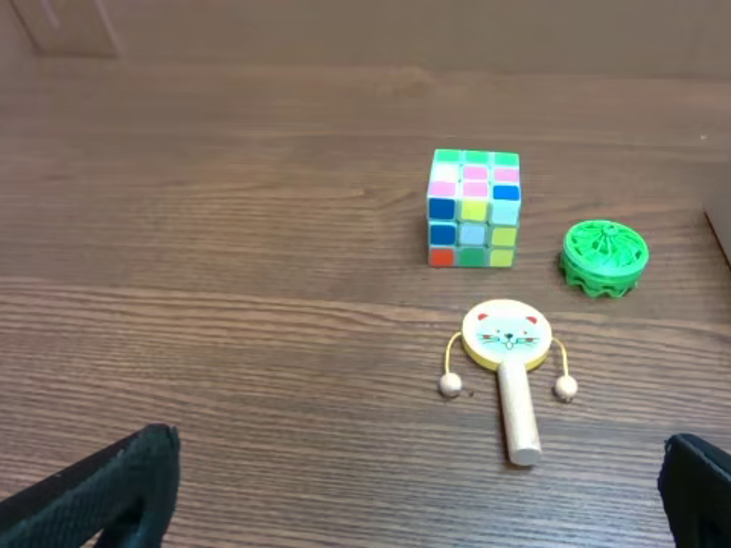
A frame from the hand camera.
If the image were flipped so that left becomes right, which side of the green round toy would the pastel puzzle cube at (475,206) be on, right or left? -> Right.
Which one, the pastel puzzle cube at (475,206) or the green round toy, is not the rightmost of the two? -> The pastel puzzle cube.
